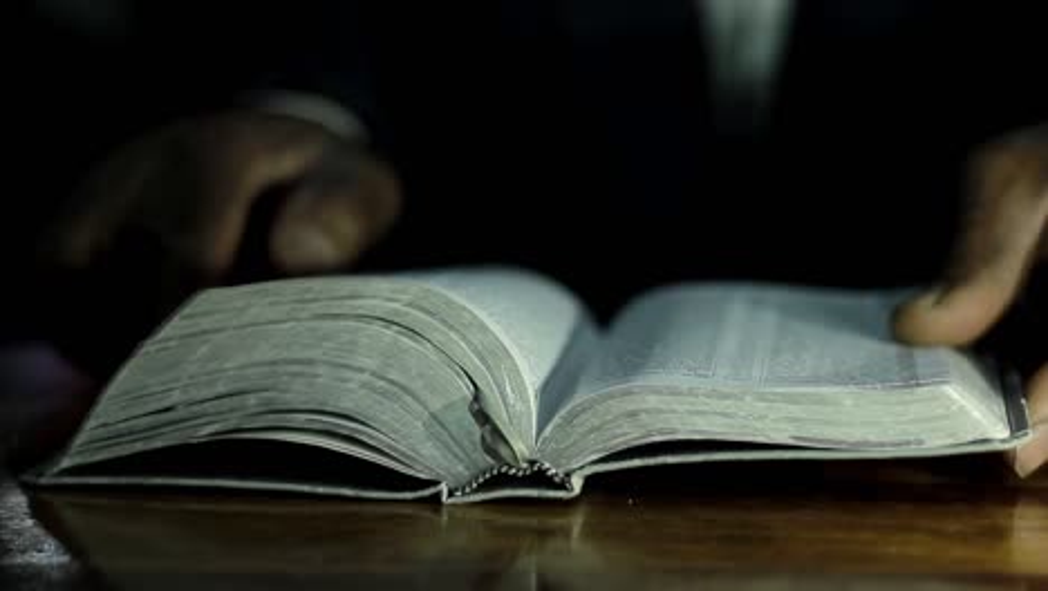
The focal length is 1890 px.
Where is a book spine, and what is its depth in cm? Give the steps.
Position in the image: (513, 473)
Edge pixels: (451, 491), (569, 477)
Size in pixels = √((569 - 451)² + (491 - 477)²) = 119 px
Actual size ≈ 3.4 cm
Depth = focal length × actual size / size in pixels = 1890 × 3.4 / 119 = 54.0 cm
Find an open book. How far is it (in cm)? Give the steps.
Position in the image: (516, 390)
Edge pixels: (92, 410), (1006, 383)
Size in pixels = √((1006 - 92)² + (410 - 383)²) = 914 px
Actual size ≈ 26.9 cm
Depth = focal length × actual size / size in pixels = 1890 × 26.9 / 914 = 55.6 cm
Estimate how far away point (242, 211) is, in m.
0.679
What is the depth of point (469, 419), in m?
0.549
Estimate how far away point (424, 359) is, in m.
0.555
